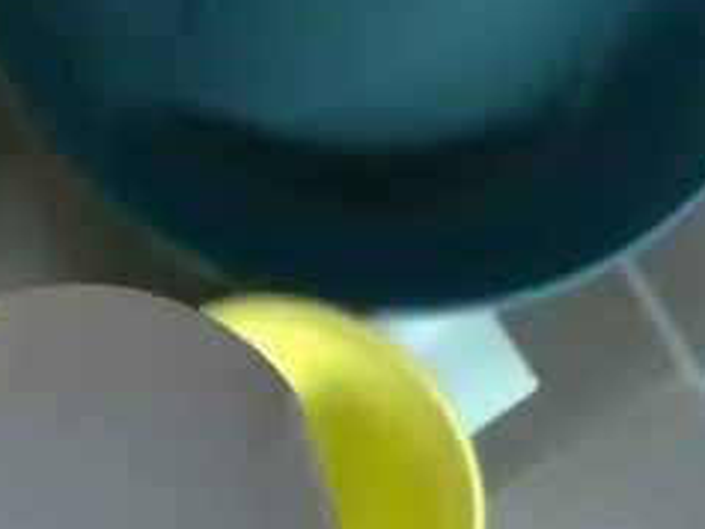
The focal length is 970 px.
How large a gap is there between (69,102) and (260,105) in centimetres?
6.0

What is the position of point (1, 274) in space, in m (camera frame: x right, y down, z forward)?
(-0.098, 0.003, 0.270)

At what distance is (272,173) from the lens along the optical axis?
9.53 inches

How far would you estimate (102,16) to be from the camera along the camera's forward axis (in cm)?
22.8

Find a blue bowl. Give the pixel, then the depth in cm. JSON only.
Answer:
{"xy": [373, 31], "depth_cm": 25.2}

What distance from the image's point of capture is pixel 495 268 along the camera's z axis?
20.1cm

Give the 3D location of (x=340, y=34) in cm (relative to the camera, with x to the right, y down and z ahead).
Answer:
(-0.3, -5.8, 25.1)

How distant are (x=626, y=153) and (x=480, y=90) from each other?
4.9 cm

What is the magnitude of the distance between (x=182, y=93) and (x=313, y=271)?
0.067 metres

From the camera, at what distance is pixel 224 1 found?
0.246 meters

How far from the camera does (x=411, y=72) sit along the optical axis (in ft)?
0.829

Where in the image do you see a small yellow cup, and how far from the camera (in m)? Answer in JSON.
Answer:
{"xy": [403, 491], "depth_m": 0.165}

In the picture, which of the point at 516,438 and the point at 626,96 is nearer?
the point at 626,96

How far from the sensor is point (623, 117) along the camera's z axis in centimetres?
22.4

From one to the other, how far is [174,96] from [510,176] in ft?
0.275

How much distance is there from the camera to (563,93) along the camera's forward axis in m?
0.242

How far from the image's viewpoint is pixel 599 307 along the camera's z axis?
28.3cm

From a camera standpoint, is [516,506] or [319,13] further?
[516,506]

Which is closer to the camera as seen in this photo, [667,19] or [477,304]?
[477,304]
